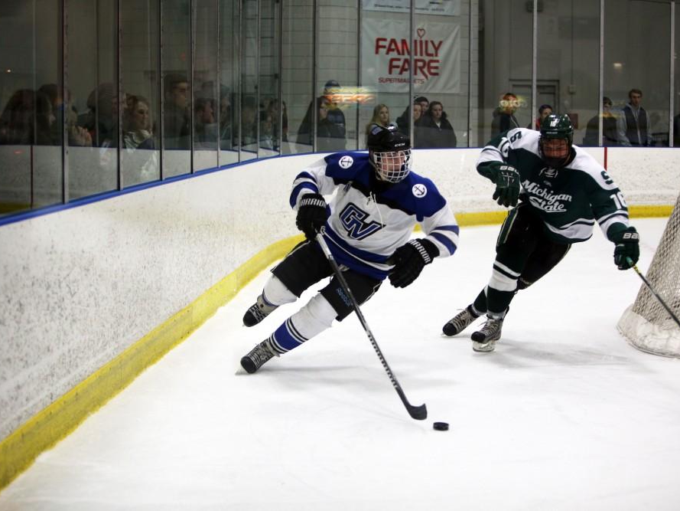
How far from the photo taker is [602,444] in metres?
5.95

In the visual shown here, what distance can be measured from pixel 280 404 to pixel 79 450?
1.33m

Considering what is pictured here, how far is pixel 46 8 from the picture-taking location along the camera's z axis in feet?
19.4

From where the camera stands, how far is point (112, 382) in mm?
6790

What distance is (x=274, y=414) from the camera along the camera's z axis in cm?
654

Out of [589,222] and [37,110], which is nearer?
[37,110]

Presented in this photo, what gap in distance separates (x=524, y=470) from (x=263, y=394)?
6.02ft

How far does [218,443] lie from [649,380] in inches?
94.1

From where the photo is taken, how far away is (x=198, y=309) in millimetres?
9453

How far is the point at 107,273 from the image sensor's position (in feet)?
22.1

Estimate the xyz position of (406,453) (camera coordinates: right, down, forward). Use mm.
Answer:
(206, 613, 5725)

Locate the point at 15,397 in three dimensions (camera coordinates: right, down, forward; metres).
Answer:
(-0.90, 0.39, 5.13)

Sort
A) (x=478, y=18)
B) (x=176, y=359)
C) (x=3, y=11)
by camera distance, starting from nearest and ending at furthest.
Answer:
(x=3, y=11), (x=176, y=359), (x=478, y=18)

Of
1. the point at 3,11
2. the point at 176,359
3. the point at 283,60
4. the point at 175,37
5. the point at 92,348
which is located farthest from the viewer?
the point at 283,60

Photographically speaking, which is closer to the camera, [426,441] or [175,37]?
[426,441]

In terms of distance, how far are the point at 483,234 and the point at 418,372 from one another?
1006cm

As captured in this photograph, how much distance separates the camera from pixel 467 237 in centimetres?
1719

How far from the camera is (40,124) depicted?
5.95 meters

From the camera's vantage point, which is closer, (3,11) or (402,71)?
(3,11)

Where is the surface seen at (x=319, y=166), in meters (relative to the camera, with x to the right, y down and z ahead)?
(-0.09, -0.37, 7.74)

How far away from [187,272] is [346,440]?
325 centimetres

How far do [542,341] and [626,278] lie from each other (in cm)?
385

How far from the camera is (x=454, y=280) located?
41.4ft
